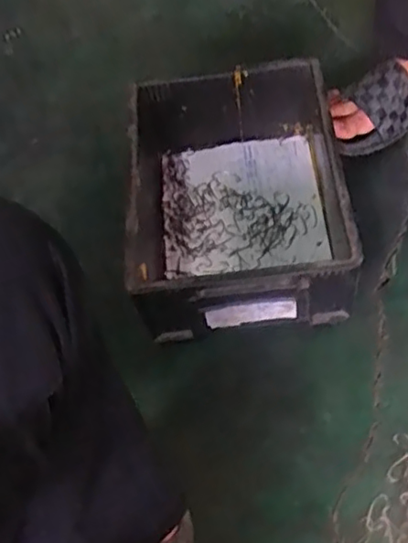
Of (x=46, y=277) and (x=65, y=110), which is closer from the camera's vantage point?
(x=46, y=277)

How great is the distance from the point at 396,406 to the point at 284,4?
0.776 meters

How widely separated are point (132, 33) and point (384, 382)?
74.3 cm

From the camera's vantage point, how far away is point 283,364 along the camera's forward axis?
72.5 centimetres

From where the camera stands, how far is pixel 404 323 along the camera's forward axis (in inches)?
29.44

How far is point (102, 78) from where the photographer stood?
1070mm

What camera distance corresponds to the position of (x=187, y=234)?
85.5 cm

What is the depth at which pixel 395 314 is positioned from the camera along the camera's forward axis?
29.74 inches

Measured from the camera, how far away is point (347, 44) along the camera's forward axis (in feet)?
3.776

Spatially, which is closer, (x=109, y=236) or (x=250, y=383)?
(x=250, y=383)

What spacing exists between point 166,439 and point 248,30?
0.753m

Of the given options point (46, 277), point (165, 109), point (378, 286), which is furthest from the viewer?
point (165, 109)

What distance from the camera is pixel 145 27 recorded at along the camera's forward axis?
1.151 meters

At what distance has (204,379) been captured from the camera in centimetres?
72.1

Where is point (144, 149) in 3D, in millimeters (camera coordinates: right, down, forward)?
(-79, -164, 913)

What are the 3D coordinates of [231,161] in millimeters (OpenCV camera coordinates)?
(41, -151, 918)

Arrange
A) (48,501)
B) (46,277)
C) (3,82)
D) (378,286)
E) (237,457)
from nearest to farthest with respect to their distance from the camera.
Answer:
1. (46,277)
2. (48,501)
3. (237,457)
4. (378,286)
5. (3,82)

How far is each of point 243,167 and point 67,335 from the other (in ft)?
1.984

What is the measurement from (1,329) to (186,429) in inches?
15.73

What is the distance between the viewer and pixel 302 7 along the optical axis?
1.144m

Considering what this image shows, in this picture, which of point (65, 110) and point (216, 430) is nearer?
point (216, 430)

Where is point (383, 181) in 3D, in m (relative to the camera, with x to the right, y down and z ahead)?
(0.245, -0.121, 0.869)

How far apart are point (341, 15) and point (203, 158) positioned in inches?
17.00
